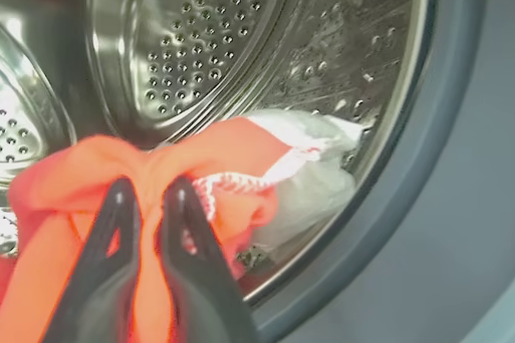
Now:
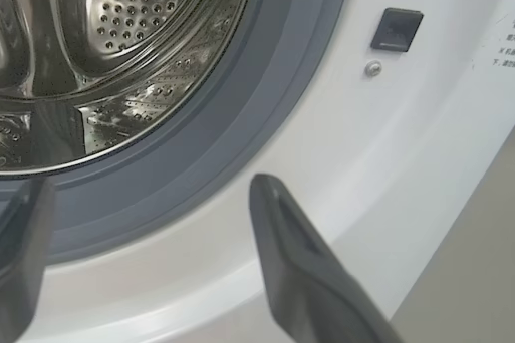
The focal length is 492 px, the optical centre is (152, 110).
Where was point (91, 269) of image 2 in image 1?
out of view
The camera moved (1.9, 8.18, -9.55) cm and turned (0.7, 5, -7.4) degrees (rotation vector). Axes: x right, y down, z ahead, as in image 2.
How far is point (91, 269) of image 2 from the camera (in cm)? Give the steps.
In image 1: out of view, so can't triangulate
Depth ≈ 30.0 cm
